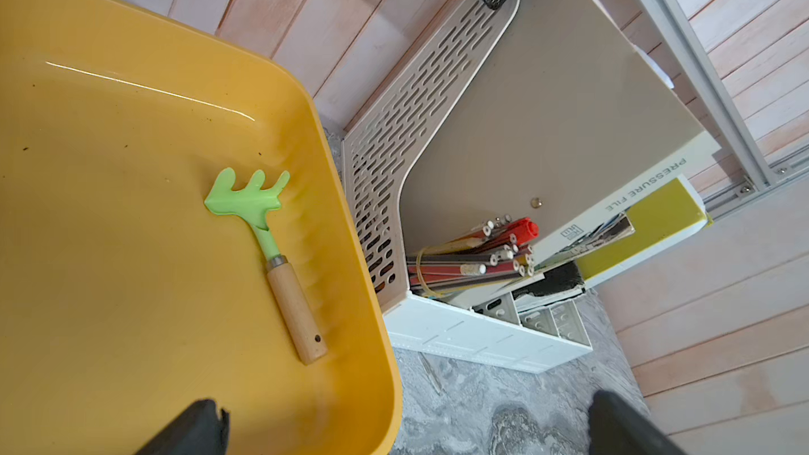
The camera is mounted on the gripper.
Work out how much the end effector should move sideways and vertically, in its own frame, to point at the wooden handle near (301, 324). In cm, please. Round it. Left 8 cm; down 14 cm.
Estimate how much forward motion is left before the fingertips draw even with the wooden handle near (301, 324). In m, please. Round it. 0.17 m.
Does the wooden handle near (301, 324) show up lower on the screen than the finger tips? No.
